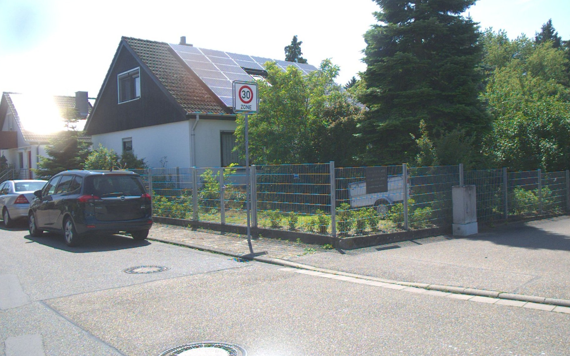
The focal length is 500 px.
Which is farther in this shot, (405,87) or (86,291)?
(405,87)

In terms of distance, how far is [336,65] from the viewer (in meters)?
18.7

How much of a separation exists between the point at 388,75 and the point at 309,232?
786cm

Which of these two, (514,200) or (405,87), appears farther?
(405,87)

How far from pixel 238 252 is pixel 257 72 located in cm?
1707

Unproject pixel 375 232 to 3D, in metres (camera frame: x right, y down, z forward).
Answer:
(1.90, 1.09, 10.60)

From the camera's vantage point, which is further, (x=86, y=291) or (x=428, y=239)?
(x=428, y=239)

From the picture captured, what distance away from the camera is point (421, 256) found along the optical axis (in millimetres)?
8891

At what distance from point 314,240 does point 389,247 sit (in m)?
1.52

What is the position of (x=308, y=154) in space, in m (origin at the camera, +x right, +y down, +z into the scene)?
(0.86, -0.81, 18.17)

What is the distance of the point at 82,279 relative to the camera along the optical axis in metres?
7.75

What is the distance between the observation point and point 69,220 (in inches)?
454

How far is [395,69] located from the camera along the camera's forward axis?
15.8 m

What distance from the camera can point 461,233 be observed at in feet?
39.4

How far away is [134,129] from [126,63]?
2975 millimetres

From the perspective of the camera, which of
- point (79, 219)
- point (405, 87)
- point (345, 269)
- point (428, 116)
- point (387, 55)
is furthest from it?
point (387, 55)

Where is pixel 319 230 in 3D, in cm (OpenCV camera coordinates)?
(76, 110, 1103)

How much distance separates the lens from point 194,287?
7.04 meters

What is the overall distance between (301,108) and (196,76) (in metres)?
6.85

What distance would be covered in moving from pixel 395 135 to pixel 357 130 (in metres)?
1.55

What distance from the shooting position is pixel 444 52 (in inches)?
631

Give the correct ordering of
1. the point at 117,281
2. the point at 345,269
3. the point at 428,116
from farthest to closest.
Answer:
the point at 428,116, the point at 345,269, the point at 117,281

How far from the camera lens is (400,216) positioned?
1139 centimetres
